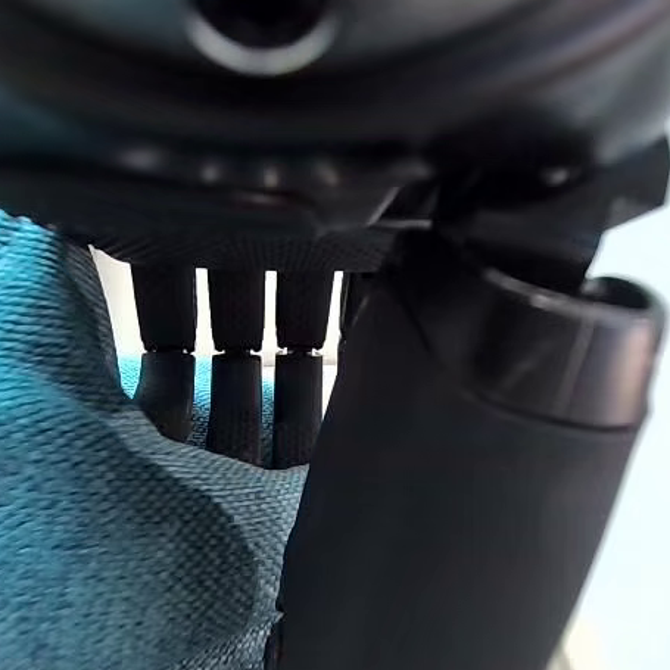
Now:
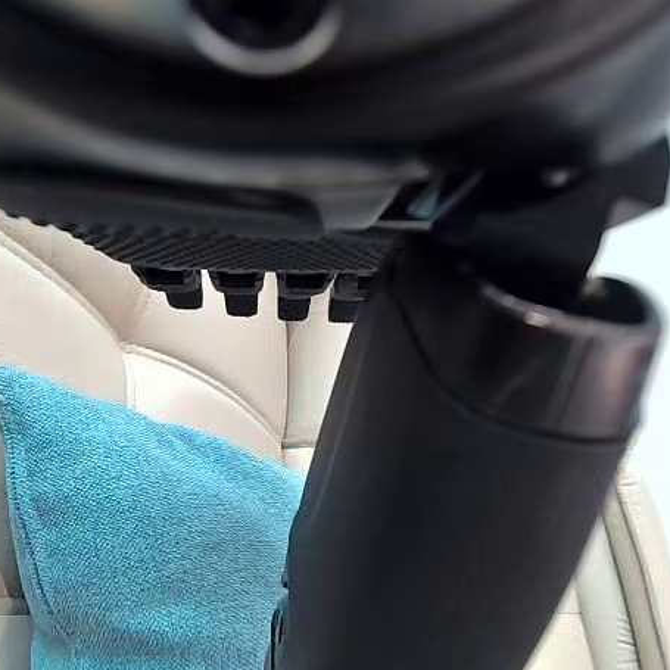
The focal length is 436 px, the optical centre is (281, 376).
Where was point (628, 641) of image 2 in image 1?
hidden
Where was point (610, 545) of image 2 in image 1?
hidden
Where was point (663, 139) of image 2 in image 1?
on the gripper
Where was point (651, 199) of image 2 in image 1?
on the gripper
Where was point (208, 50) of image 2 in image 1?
on the gripper
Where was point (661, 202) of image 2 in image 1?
on the gripper
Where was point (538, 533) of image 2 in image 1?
on the gripper
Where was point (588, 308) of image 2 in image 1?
on the gripper
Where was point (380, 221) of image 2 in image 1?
on the gripper
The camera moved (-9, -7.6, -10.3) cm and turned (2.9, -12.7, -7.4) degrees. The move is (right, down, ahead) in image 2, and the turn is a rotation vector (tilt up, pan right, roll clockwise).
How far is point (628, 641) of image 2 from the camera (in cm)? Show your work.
Match in image 1: hidden, so can't triangulate
Depth ≈ 45.0 cm
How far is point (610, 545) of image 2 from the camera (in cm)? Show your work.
Match in image 1: hidden, so can't triangulate
Depth ≈ 48.8 cm
